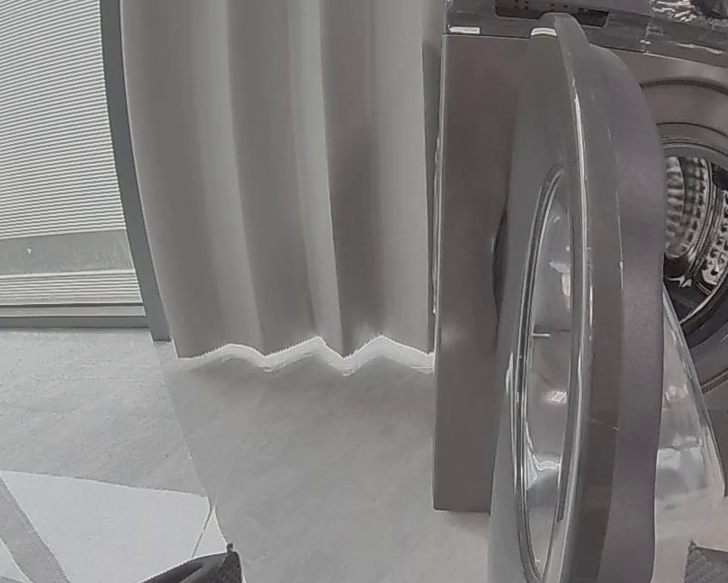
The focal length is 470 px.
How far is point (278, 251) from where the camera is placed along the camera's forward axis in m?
1.169

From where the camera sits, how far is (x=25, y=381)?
4.074 ft

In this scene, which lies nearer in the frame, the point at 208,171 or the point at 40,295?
the point at 208,171

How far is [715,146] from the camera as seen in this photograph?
456mm

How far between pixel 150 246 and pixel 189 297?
0.548ft

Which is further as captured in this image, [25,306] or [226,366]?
[25,306]

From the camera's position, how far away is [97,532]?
0.757 metres

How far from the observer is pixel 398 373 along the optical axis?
119.5 cm

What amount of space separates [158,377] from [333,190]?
68.9 centimetres

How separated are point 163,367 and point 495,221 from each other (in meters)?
1.071

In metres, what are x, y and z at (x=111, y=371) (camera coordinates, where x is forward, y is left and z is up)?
(1.274, 0.725, -0.215)

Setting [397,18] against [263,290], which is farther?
[263,290]

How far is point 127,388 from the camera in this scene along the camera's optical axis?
3.919 feet

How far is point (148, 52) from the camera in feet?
3.197

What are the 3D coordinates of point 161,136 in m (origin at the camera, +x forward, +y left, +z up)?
(1.058, 0.479, 0.361)

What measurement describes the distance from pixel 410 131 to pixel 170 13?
608 mm

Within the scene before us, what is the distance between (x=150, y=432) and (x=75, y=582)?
40.1cm

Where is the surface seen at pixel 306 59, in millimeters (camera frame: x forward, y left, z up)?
(974, 136, 499)

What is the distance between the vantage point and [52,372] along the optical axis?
1.284m

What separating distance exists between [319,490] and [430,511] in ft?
0.701

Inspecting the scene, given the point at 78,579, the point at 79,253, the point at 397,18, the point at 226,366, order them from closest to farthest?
the point at 78,579, the point at 397,18, the point at 226,366, the point at 79,253

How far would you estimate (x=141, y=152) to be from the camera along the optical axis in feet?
3.461

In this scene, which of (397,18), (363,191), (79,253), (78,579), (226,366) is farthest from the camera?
(79,253)
